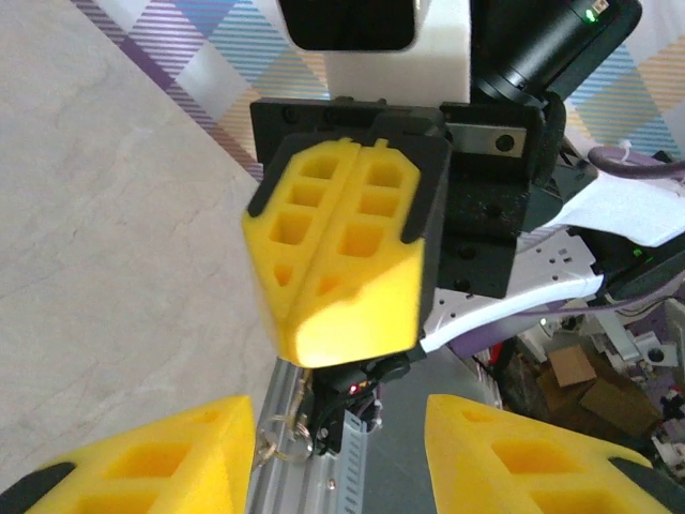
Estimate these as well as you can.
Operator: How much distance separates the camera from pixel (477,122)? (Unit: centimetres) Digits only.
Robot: 14.0
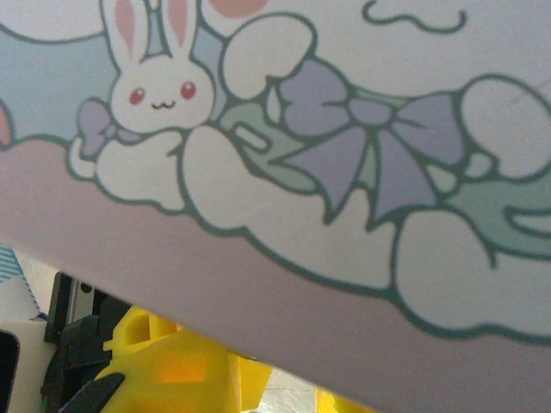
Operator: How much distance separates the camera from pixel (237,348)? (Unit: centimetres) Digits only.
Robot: 6.1
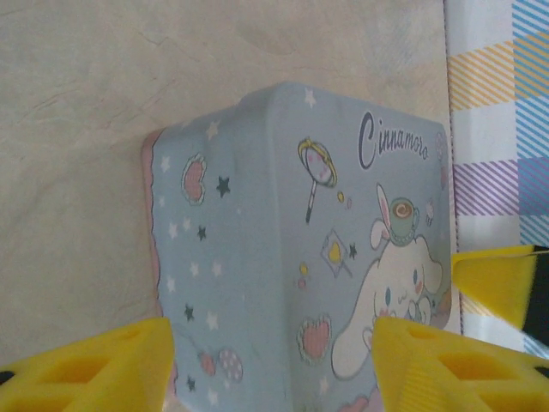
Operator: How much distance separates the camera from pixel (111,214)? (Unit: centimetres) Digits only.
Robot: 13.3
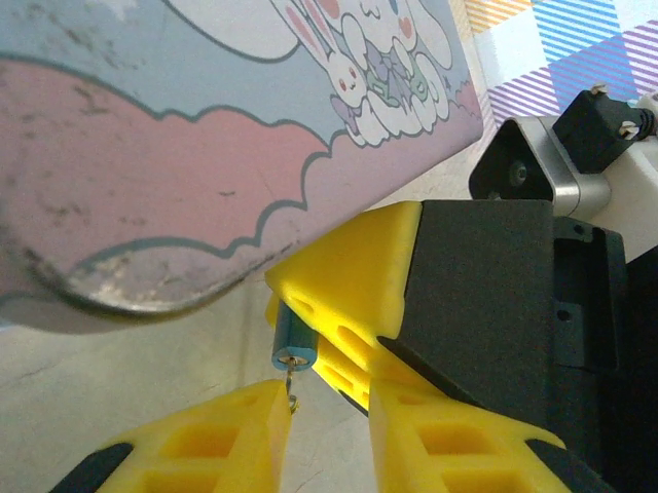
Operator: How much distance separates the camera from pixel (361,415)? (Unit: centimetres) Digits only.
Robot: 18.1
